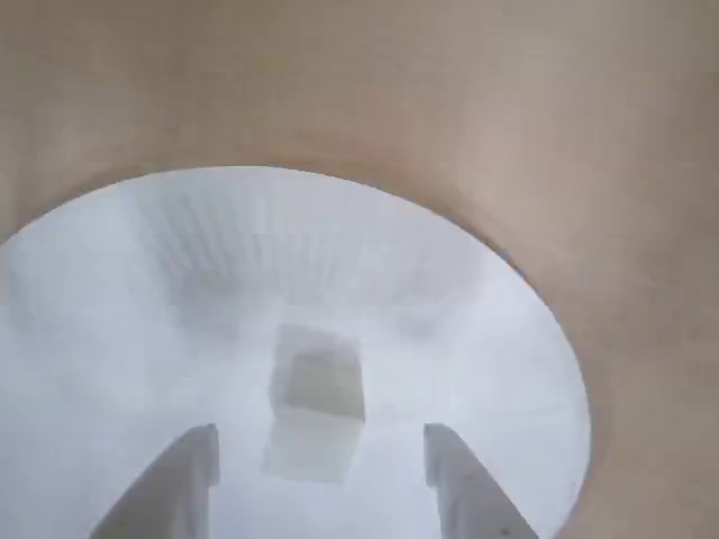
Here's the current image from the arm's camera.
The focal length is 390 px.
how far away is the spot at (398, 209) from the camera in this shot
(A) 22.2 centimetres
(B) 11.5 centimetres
B
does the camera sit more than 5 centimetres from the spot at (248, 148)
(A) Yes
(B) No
A
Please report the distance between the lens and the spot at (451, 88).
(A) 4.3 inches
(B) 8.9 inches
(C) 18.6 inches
A
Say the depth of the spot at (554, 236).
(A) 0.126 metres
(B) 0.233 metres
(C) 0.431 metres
A
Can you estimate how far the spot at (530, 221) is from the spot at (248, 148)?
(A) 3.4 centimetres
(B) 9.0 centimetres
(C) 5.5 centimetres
B
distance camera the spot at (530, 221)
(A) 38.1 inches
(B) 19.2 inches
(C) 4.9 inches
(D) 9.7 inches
C
